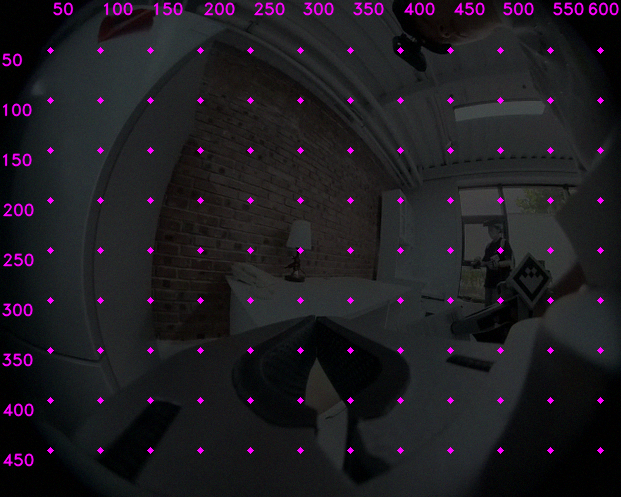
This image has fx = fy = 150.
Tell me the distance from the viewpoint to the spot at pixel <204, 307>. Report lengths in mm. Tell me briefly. 652 millimeters or so.
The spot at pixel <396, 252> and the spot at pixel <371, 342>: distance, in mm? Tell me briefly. I'd say 1843 millimeters.
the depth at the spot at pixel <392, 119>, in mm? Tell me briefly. That's 1469 millimeters.
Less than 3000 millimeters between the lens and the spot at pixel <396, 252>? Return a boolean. True
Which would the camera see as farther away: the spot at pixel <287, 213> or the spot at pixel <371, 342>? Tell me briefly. The farther one is the spot at pixel <287, 213>.
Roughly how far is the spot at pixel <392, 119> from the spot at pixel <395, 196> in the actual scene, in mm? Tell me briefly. My estimate is 1103 millimeters.
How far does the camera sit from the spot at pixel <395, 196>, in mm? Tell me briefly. It's about 1701 millimeters away.
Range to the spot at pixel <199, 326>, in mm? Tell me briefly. The camera is 625 millimeters from the spot at pixel <199, 326>.
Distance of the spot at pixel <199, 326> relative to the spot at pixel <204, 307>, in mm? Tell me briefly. approx 119 millimeters
